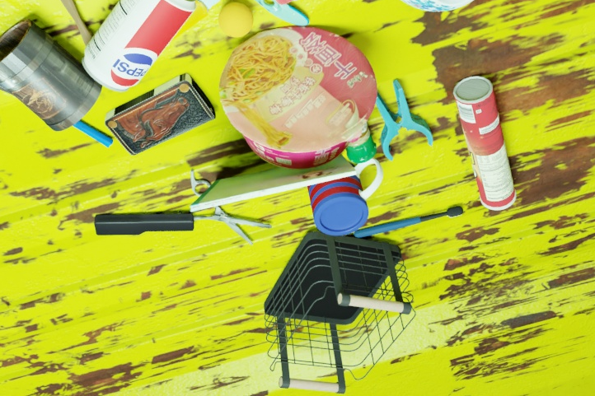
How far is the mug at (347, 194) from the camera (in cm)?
103.5
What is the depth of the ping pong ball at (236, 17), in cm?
86.4
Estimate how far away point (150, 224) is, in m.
1.052
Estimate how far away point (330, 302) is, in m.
1.082
